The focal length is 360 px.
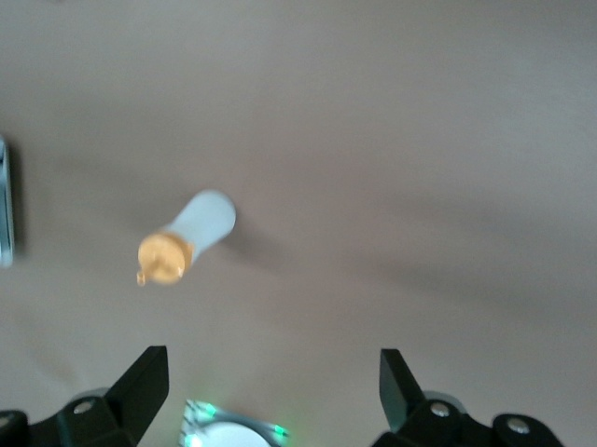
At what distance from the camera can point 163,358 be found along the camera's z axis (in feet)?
0.477

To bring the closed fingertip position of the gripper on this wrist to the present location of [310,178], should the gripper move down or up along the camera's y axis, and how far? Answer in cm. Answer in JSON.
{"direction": "up", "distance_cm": 12.4}

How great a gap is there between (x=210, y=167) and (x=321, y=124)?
0.544ft

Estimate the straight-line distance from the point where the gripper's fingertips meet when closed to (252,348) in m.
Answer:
0.473

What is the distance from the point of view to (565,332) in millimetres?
526

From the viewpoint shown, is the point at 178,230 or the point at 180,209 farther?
the point at 180,209

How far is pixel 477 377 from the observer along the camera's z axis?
1.878 feet

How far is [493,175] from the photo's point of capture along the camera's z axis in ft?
1.517

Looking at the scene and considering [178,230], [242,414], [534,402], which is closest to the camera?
[178,230]

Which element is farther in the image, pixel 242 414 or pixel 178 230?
pixel 242 414

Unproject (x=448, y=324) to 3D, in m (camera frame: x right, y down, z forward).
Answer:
(0.224, 0.151, 0.546)

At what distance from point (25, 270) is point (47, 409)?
0.320 metres

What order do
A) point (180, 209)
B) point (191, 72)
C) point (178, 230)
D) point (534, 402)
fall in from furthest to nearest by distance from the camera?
point (534, 402), point (180, 209), point (191, 72), point (178, 230)

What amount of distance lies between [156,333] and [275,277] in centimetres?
24.8

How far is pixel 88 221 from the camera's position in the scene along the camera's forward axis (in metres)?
0.561

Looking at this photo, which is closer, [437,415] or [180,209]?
[437,415]

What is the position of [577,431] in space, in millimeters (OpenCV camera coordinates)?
(451, 337, 585)

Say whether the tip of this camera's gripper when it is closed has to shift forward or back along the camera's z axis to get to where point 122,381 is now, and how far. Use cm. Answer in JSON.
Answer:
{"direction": "back", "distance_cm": 4.3}

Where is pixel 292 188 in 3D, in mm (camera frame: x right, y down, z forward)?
(-12, -51, 502)

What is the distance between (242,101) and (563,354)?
0.597m

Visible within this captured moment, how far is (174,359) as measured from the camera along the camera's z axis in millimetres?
637

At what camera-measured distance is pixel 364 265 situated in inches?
20.82

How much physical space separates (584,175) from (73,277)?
77.0 centimetres

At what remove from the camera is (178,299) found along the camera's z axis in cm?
59.1

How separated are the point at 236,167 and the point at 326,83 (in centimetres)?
16.3

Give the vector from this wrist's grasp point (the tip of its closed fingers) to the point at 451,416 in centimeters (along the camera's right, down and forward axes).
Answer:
(5.3, -0.6, -6.4)

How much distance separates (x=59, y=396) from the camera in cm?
70.6
